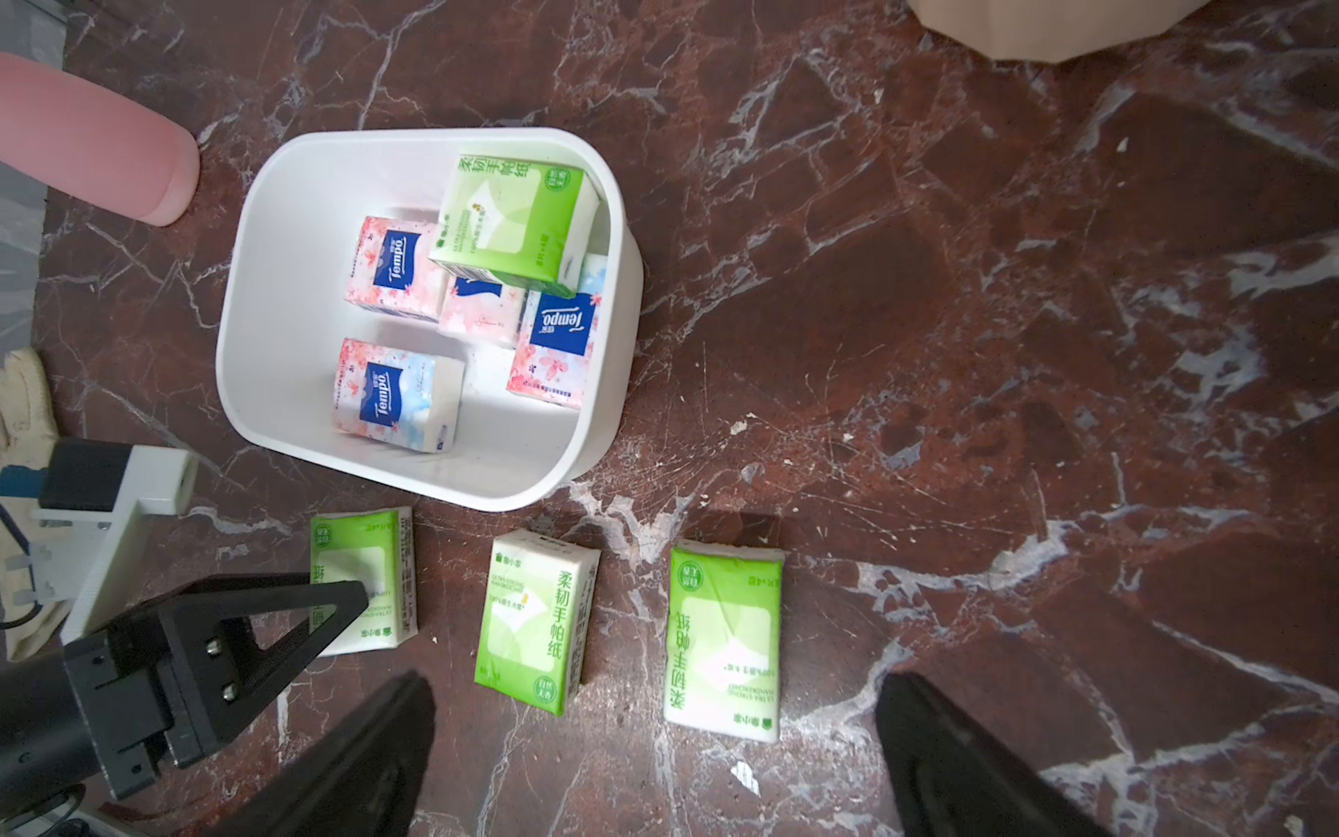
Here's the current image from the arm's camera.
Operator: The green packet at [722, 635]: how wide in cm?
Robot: Edge to edge, the green packet at [722, 635] spans 5.0cm.
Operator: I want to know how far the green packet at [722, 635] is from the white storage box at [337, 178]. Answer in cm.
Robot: distance from the green packet at [722, 635] to the white storage box at [337, 178] is roughly 32.8cm
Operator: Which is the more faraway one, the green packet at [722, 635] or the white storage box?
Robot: For the green packet at [722, 635] versus the white storage box, the deeper object is the white storage box.
